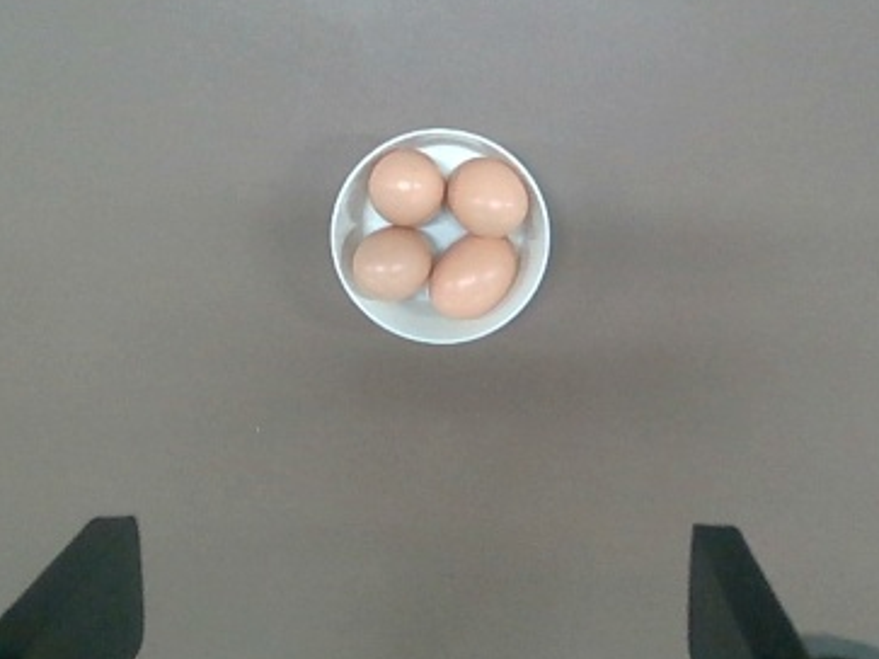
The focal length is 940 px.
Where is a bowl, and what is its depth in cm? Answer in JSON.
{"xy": [412, 318], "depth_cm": 52.7}
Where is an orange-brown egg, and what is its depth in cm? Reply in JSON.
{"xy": [391, 265], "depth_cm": 50.7}
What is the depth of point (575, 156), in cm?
54.9
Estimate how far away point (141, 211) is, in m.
0.555
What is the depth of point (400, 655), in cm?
60.3
